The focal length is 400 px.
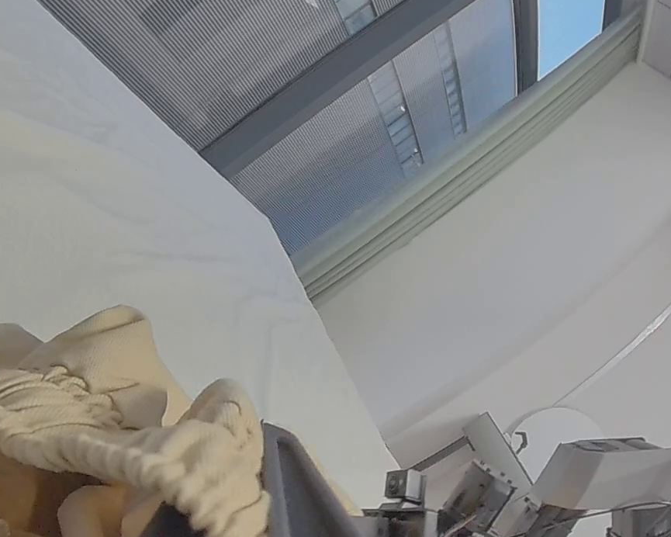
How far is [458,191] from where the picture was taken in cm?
216.1

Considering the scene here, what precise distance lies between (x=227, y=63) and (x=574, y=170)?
2.03m

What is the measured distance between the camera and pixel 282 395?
688 millimetres

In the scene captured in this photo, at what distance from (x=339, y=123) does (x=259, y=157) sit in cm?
36.1

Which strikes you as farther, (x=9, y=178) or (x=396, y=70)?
(x=396, y=70)

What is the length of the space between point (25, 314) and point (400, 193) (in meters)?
1.80

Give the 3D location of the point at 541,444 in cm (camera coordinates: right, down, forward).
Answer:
(126.1, 105.0, 229.7)

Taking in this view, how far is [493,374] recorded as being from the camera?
227.9 cm

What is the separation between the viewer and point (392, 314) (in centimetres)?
227.1

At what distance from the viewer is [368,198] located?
6.798 ft

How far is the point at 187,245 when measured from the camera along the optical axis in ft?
2.23

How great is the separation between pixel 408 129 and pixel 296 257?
0.80m

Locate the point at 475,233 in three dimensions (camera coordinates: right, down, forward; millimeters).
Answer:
(791, -181, 2269)

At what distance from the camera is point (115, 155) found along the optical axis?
0.60m

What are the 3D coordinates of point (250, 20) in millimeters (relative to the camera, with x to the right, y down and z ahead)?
(-249, -812, 1154)

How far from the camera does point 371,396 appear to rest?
7.293ft

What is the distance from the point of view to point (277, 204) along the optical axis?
5.770 ft

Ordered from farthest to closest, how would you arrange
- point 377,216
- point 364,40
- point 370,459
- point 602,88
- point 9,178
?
point 602,88, point 377,216, point 364,40, point 370,459, point 9,178

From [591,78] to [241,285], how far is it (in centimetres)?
239.0

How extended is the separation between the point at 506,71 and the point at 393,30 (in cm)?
88.7

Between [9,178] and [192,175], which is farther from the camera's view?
[192,175]

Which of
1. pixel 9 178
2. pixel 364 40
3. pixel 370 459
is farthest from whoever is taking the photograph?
pixel 364 40
